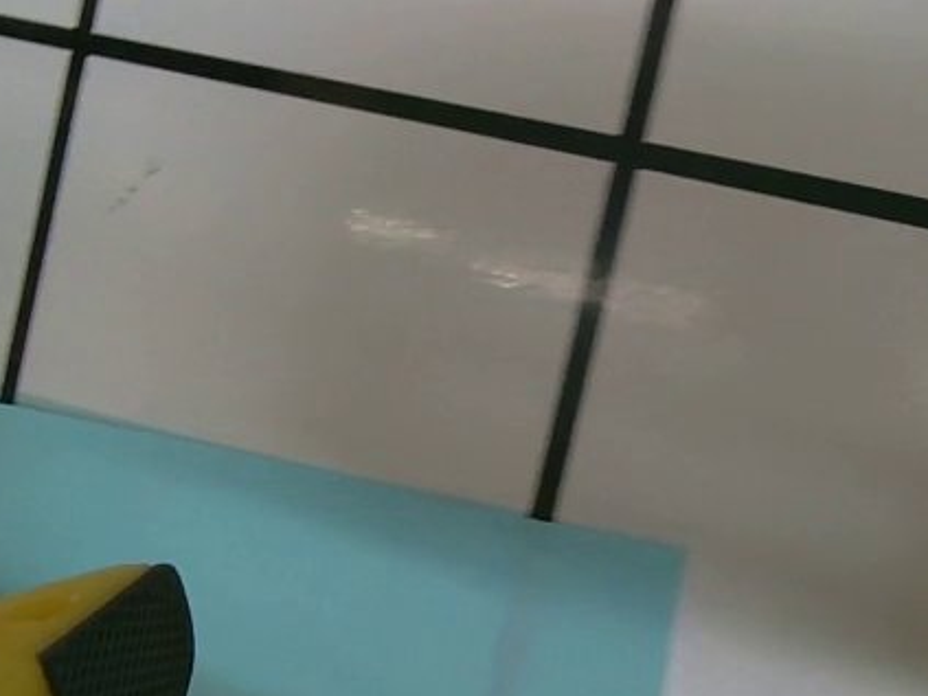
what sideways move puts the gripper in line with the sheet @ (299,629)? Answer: Left by 4.4 centimetres
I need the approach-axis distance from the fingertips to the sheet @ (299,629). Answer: 3.0 centimetres
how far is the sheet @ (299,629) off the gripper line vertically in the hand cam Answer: Down by 3.8 centimetres
